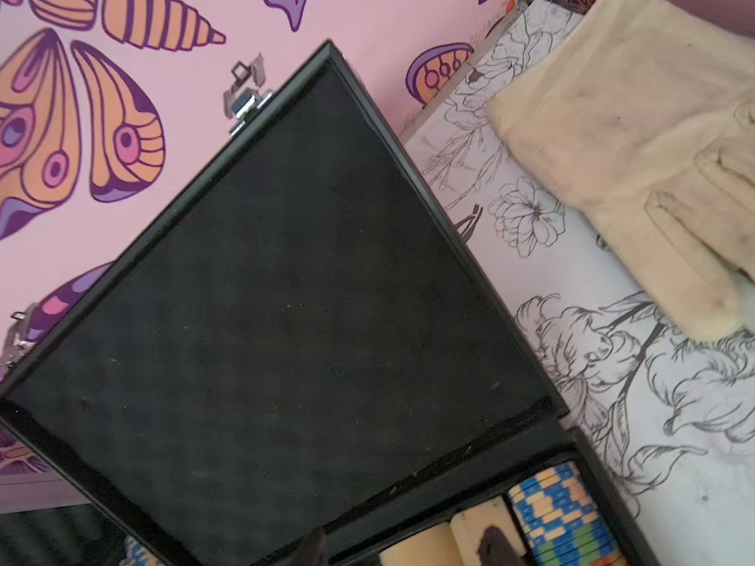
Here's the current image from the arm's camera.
lateral/vertical alignment correction for the cream glove at (666, 127)
Measure in cm.
=> 16.1 centimetres to the right, then 8.4 centimetres up
Along the approach axis only, how far from the fingertips to the case at (289, 372)? Measure in cm.
=> 13.0 centimetres
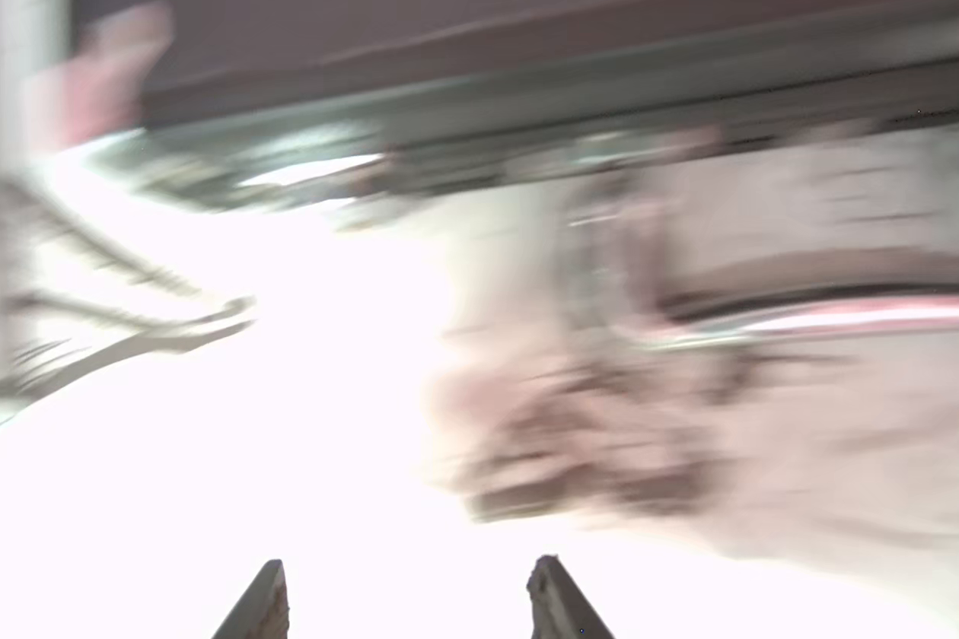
lateral/vertical alignment correction for the glossy chrome handle at (611, 311)
Measure in cm.
=> 5.0 centimetres to the right, then 2.8 centimetres up
Along the approach axis only, how far from the fingertips to the glossy chrome handle at (611, 311)? Measure in cm.
=> 5.1 centimetres
